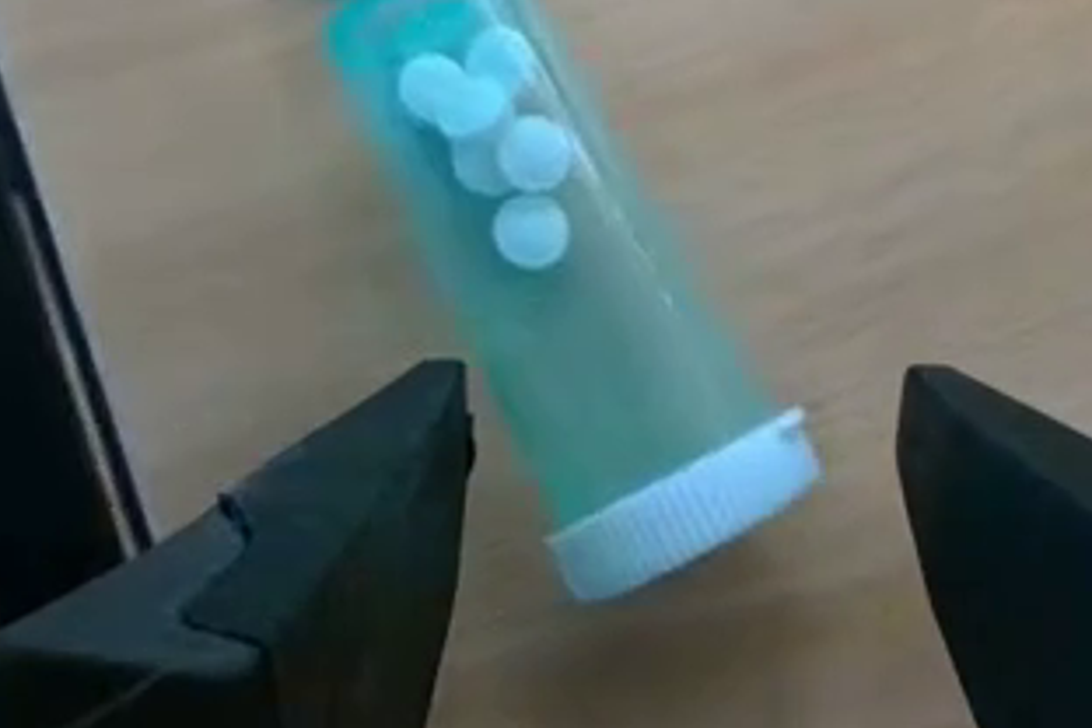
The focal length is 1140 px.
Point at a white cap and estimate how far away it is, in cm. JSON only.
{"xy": [729, 491], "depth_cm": 10.0}
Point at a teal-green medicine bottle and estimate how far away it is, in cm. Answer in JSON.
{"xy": [670, 456], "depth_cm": 10.4}
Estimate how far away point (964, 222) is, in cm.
12.9
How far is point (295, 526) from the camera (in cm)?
7.1
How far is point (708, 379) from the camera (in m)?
0.108
